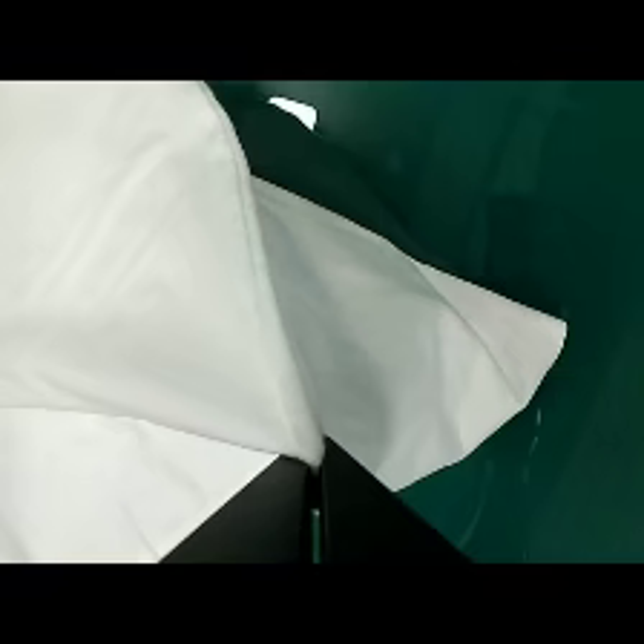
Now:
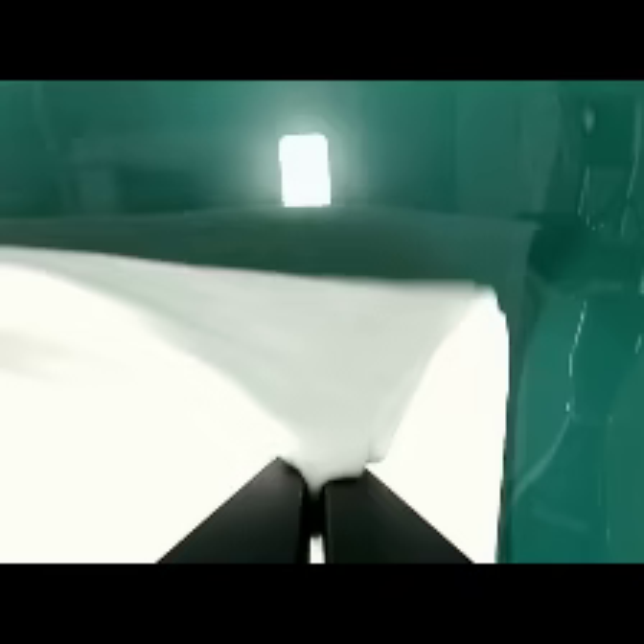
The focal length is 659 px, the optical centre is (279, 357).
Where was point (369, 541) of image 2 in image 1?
on the gripper
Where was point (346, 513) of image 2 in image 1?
on the gripper
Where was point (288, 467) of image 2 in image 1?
on the gripper
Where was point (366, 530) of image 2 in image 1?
on the gripper
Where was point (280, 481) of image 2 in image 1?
on the gripper
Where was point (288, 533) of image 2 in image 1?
on the gripper
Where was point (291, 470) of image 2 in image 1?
on the gripper
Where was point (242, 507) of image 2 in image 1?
on the gripper
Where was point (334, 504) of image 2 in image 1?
on the gripper
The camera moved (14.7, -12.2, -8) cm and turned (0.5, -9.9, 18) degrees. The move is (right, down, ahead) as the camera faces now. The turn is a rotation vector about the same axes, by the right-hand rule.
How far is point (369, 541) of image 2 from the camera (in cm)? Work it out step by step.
In image 1: it moves with the camera, so can't triangulate
Depth by eye: about 10.9 cm
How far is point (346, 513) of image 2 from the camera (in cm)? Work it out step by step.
In image 1: it moves with the camera, so can't triangulate
Depth by eye: about 12.1 cm
